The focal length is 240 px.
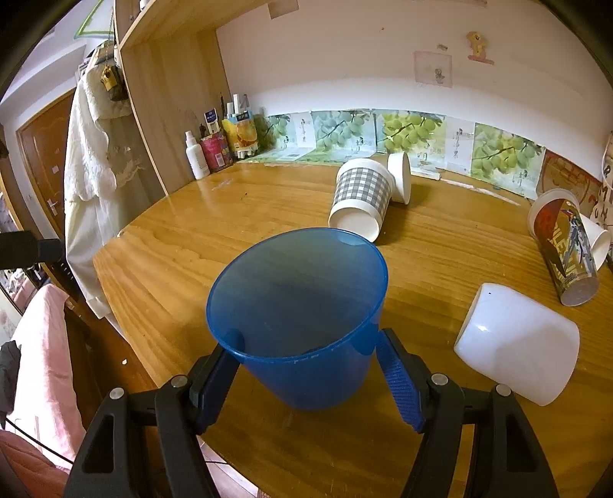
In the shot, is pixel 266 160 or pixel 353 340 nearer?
pixel 353 340

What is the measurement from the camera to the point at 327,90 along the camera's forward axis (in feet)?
1.32

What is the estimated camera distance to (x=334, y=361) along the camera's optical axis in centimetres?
7.9

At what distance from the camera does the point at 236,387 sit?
0.15 meters

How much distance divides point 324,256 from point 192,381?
8.0 centimetres

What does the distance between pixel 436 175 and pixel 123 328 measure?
1.690 feet

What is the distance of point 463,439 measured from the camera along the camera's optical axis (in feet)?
0.32

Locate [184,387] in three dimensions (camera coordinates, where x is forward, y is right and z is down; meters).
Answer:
(0.066, -0.043, 0.041)

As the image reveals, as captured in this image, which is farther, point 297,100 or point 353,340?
point 297,100

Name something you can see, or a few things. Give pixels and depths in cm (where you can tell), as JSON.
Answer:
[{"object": "small white cup", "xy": [400, 176], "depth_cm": 24.5}, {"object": "wooden desk", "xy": [230, 215], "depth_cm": 33.9}, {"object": "printed cup", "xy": [563, 249]}, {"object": "checked paper cup", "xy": [362, 199], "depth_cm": 21.0}, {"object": "blue plastic cup", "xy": [302, 326]}]

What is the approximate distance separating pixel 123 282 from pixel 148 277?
0.06 m

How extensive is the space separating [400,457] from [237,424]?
0.11m

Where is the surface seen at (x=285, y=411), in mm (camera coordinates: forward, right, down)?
(137, -17, 94)

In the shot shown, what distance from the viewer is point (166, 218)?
39.0 centimetres

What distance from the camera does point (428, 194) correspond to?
11.91 inches

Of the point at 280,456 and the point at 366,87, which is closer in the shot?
the point at 280,456

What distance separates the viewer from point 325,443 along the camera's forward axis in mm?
118

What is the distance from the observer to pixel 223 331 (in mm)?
89
